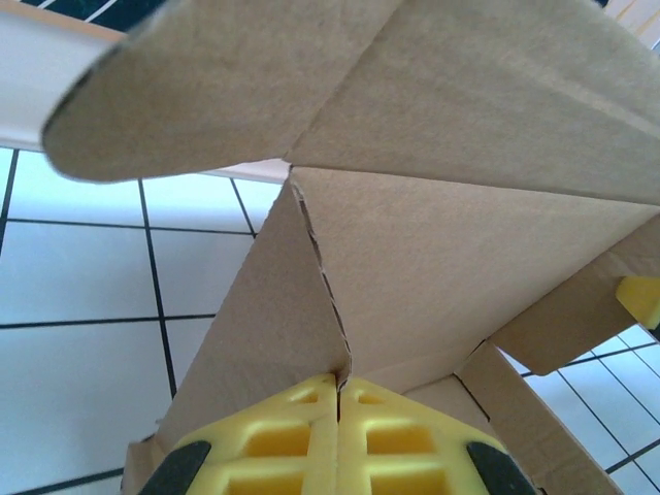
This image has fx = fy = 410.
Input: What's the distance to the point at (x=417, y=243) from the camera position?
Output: ~15.4 cm
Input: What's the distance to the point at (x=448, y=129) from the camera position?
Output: ~10.7 cm
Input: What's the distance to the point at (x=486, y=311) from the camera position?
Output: ~27.6 cm
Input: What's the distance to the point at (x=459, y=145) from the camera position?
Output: ~11.5 cm
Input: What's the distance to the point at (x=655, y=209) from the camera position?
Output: ~23.9 cm
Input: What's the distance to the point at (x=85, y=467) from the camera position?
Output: ~20.7 cm
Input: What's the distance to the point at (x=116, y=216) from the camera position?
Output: ~35.1 cm
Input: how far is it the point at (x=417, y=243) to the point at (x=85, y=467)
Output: ~20.3 cm
